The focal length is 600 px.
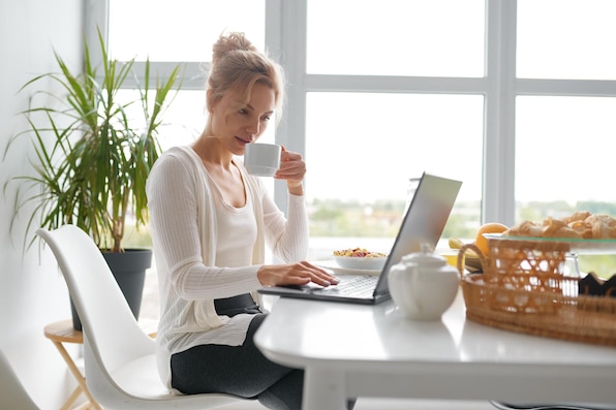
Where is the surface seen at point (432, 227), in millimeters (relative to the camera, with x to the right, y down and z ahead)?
(273, 50, 1308)

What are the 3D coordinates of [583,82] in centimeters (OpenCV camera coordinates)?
(137, -61, 298)

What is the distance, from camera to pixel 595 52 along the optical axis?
9.96 feet

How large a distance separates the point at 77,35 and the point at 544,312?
260 centimetres

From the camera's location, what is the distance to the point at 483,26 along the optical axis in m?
3.04

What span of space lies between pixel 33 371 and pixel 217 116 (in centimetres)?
136

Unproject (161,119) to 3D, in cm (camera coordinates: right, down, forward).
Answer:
(-62, -37, 255)

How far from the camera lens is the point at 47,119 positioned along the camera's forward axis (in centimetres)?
248

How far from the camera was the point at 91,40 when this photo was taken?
292 cm

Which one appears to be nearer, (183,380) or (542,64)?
(183,380)

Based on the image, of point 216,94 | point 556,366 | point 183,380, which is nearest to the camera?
point 556,366

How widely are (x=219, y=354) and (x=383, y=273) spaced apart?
56 centimetres

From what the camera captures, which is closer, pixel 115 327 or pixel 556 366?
pixel 556 366

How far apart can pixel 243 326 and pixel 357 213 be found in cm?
167

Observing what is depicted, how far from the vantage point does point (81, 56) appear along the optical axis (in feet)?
9.41

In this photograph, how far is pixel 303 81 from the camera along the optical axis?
116 inches

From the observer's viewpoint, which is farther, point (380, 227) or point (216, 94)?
point (380, 227)

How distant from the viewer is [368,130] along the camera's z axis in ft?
9.95

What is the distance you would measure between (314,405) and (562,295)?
42 cm

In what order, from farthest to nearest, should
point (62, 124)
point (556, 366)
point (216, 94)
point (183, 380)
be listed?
1. point (62, 124)
2. point (216, 94)
3. point (183, 380)
4. point (556, 366)

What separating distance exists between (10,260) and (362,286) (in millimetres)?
1480

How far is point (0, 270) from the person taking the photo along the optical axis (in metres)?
2.08

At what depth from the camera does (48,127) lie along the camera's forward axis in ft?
8.17
